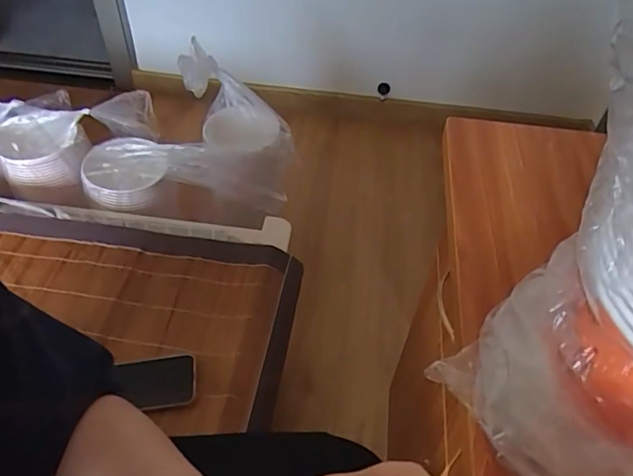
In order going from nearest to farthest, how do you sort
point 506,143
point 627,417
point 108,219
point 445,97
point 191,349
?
point 627,417, point 506,143, point 191,349, point 108,219, point 445,97

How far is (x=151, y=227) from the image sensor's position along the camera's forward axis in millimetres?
893

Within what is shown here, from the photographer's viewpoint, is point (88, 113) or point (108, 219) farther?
point (88, 113)

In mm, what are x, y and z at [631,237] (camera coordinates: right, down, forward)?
(138, 0, 221)

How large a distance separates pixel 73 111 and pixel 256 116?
0.38m

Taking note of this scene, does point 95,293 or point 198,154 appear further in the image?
point 198,154

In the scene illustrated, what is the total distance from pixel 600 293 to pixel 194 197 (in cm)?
96.0

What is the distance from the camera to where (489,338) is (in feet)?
1.16

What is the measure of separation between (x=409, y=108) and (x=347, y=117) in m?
0.22

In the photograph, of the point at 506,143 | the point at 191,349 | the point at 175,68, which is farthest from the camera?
the point at 175,68

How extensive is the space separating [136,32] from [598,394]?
1.87 metres

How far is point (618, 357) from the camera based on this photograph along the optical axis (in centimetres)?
25.2

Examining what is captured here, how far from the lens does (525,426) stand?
0.30m

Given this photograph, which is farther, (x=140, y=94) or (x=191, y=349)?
(x=140, y=94)

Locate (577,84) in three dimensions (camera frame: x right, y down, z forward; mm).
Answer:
(758, -446, 1470)

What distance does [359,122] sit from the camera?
1772mm

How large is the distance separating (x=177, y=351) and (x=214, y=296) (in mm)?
101

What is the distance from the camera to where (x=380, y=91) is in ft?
5.62

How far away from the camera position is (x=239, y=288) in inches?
31.07

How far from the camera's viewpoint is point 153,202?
3.233ft

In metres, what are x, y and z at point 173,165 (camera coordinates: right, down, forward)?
(-0.274, -0.138, 0.970)

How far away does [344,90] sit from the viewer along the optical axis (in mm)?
1821

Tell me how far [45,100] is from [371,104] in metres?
1.00
